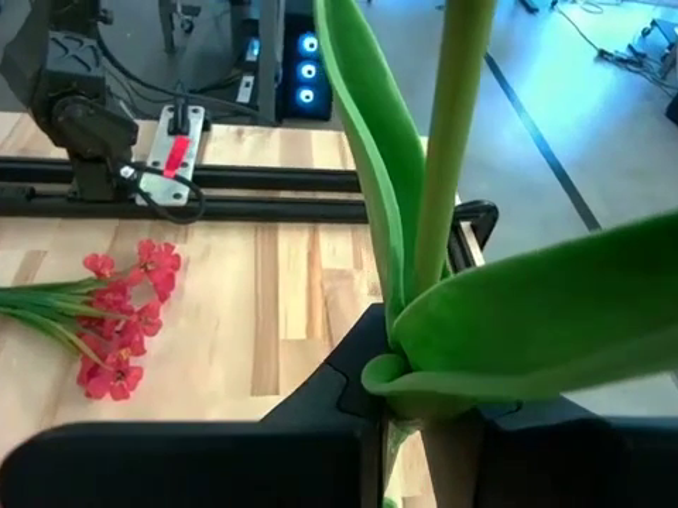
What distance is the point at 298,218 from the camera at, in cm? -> 50.1 centimetres
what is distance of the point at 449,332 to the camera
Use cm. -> 7.2 centimetres
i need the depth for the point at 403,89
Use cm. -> 237.0 centimetres
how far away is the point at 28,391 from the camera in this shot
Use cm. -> 35.4 centimetres
